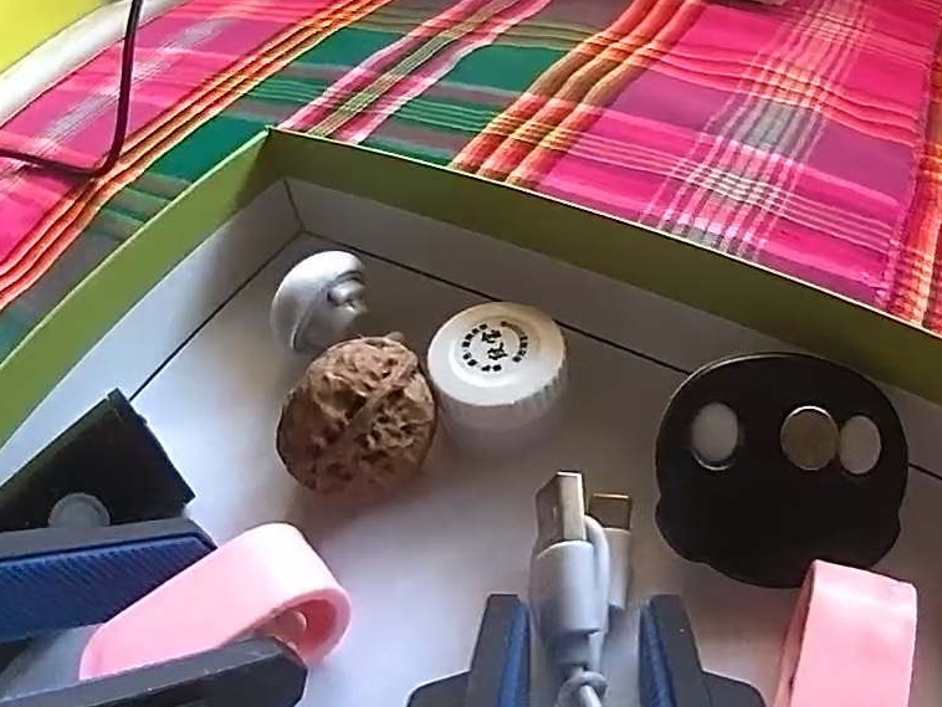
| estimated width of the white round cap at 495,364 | 2.6cm |
